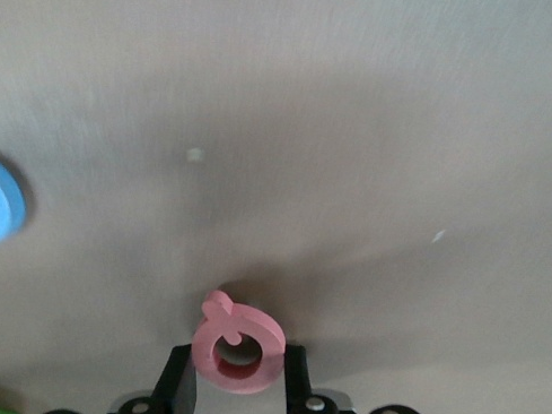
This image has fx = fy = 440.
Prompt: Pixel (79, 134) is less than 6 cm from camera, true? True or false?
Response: false

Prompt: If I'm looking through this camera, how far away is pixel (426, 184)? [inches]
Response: Its depth is about 5.4 in.

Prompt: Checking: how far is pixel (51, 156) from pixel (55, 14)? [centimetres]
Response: 4.5 cm or so.

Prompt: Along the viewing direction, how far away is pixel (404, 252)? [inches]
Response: Somewhere near 5.7 in.

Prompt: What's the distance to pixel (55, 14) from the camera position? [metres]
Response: The camera is 0.132 m from pixel (55, 14).

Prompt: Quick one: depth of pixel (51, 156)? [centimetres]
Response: It's about 14.6 cm away.

